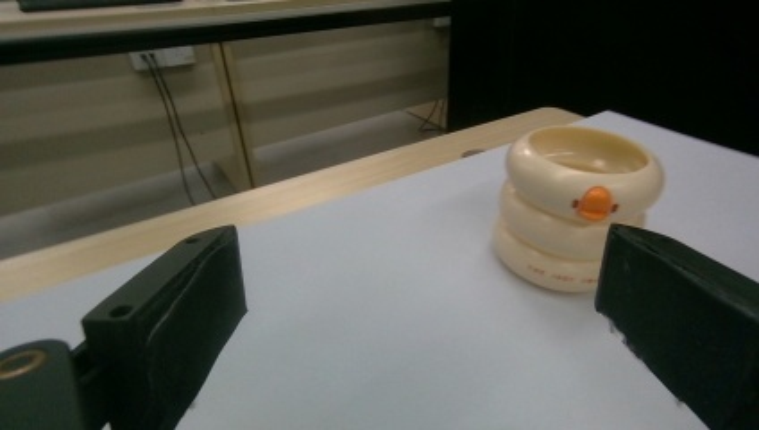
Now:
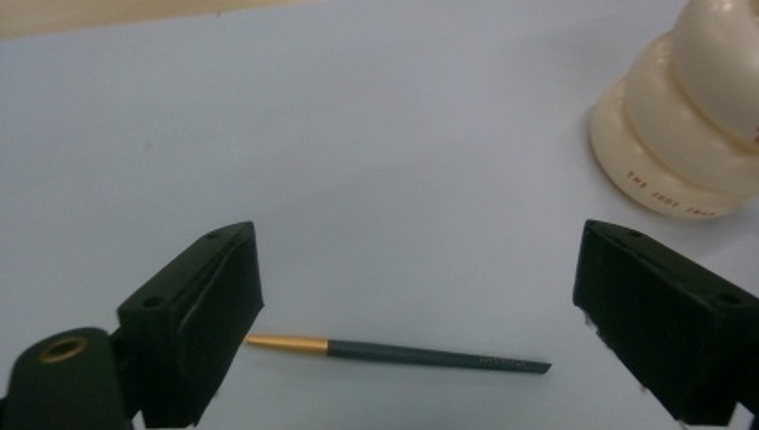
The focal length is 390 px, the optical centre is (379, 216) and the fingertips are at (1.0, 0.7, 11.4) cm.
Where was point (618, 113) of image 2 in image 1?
[507, 233]
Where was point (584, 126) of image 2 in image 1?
[493, 251]
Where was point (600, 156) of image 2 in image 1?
[508, 264]
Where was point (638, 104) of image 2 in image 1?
[515, 223]
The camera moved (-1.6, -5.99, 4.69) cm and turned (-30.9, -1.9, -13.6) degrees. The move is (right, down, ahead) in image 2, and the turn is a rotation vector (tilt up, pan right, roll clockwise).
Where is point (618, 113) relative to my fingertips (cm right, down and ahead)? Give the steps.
Match in image 1: (507, 233)
Lens distortion: small
With the camera's turn undone = (507, 233) rotated by (30.9, 1.9, 13.6) degrees = (556, 44)
Shift in y = 44 - 113 = -69 px
Pixels from centre = 44 - 216 = -172 px
Depth = (focal length · move down - pixels from centre · move ahead) / shift = (390 · (-5.99) - (-172) · 4.69) / (-69) = (-2336.1 - (-806.68)) / (-69) = -1529.42 / (-69) = 22.2 cm
Right of the camera = (x - centre x) · depth / focal length = (618 - 379) · 22.2 / 390 = 13.6 cm
Down from the camera = (y - centre y) · depth / focal length = (113 - 216) · 22.2 / 390 = -5.9 cm
Offset = (right, down, depth) - fingertips = (13.6, -5.9, 22.2) - (1.0, 0.7, 11.4) = (12.6, -6.6, 10.8) cm
Between the fingers? no
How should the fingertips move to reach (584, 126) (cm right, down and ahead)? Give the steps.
Match in image 1: (493, 251)
Lens distortion: small
With the camera's turn undone = (493, 251) rotated by (30.9, 1.9, 13.6) degrees = (532, 61)
Shift in y = 61 - 126 = -65 px
Pixels from centre = 61 - 216 = -155 px
Depth = (focal length · move down - pixels from centre · move ahead) / shift = (390 · (-5.99) - (-155) · 4.69) / (-65) = (-2336.1 - (-726.95)) / (-65) = -1609.15 / (-65) = 24.8 cm
Right of the camera = (x - centre x) · depth / focal length = (584 - 379) · 24.8 / 390 = 13.0 cm
Down from the camera = (y - centre y) · depth / focal length = (126 - 216) · 24.8 / 390 = -5.7 cm
Offset = (right, down, depth) - fingertips = (13.0, -5.7, 24.8) - (1.0, 0.7, 11.4) = (12.0, -6.4, 13.4) cm
Between the fingers? no
